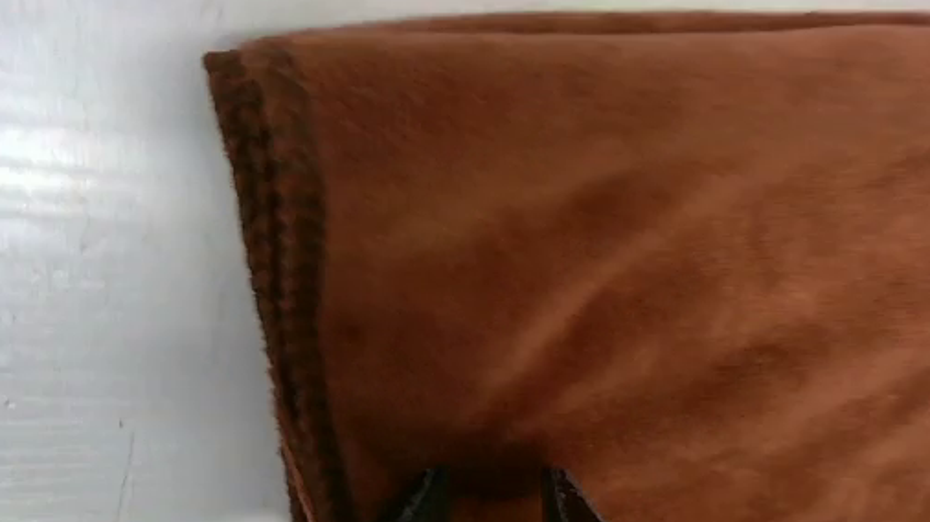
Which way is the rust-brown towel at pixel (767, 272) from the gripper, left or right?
Easy: right.

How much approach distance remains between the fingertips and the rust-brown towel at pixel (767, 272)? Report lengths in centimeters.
Still 3.5 cm.

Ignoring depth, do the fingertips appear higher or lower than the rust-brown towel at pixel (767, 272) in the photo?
In the photo, the fingertips appear lower than the rust-brown towel at pixel (767, 272).

